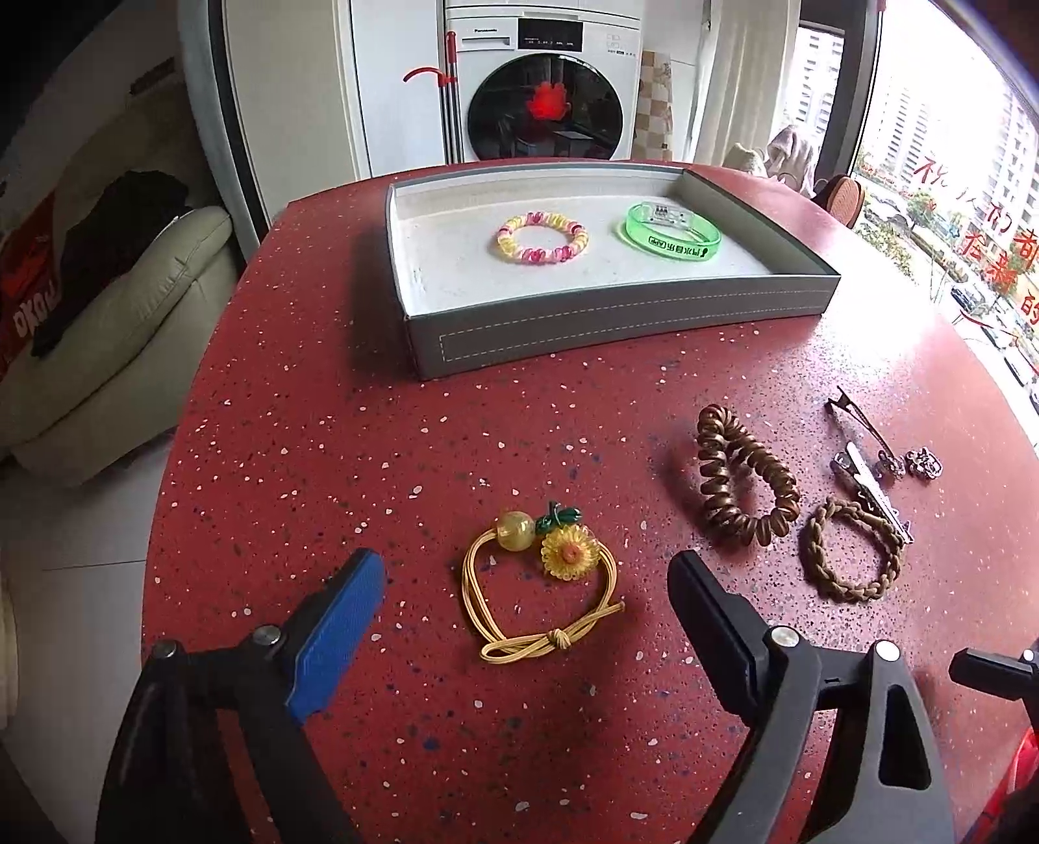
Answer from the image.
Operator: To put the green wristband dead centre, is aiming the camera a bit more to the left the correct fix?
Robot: no
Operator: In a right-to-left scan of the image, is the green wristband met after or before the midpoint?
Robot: before
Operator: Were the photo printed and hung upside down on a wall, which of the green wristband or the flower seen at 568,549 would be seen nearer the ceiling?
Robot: the flower
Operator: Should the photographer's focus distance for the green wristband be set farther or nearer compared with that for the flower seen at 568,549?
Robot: farther
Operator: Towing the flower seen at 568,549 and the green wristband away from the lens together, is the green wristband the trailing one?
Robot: no
